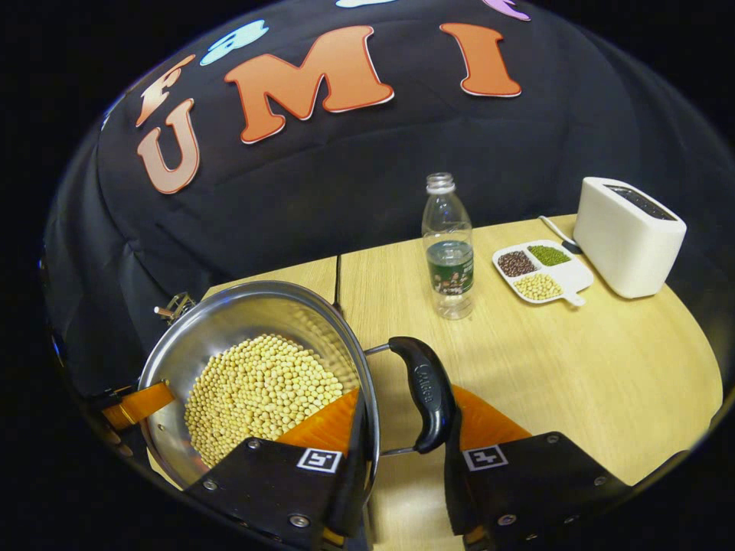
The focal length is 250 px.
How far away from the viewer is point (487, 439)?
0.216 ft

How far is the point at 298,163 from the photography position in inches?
18.87

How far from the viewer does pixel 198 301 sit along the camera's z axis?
25.50 inches

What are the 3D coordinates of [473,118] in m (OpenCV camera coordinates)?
(0.218, -0.400, 0.397)

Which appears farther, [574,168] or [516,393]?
[574,168]

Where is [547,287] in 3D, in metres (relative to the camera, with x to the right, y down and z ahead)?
(0.267, 0.019, 0.296)

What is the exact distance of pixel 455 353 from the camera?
28.8 centimetres

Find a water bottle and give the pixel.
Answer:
(449, 249)

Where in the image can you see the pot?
[237,314]

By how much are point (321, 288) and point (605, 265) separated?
52.2 centimetres

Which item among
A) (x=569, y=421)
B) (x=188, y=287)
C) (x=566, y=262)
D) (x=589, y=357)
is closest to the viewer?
(x=569, y=421)

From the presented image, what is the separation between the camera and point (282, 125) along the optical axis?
0.411m

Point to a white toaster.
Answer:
[628,233]

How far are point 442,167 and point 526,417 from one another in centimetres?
55.0

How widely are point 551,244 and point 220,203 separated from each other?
76.1 centimetres

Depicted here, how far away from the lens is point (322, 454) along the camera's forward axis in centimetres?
6.3

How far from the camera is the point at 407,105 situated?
38.9 centimetres

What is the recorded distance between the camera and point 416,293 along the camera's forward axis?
0.402 meters

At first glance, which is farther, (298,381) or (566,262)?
(566,262)

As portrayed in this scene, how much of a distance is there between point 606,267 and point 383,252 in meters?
0.448

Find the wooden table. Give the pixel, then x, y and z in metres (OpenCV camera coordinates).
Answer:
(597, 366), at (0.283, 0.131, 0.182)
